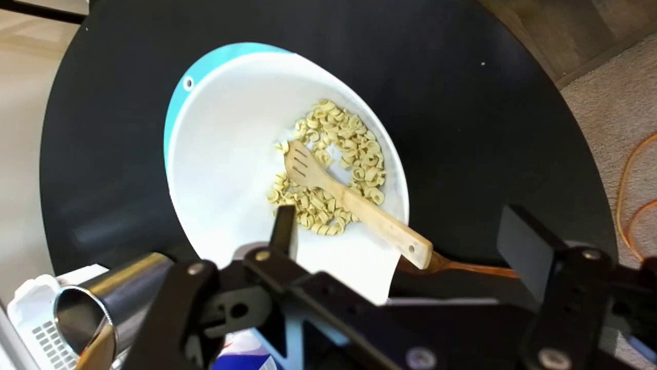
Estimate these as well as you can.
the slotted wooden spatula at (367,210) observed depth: 0.395 m
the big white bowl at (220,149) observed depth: 0.483 m
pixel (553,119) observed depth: 0.431 m
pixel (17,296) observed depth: 0.718 m
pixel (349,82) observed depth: 0.517 m
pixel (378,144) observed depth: 0.474 m
